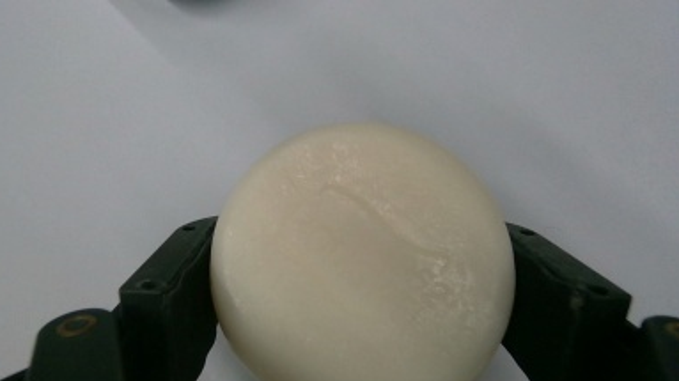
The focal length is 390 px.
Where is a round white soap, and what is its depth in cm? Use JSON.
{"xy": [364, 268], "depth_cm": 7.1}
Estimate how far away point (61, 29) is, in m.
0.144
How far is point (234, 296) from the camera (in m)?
0.073
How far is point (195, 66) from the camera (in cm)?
13.8
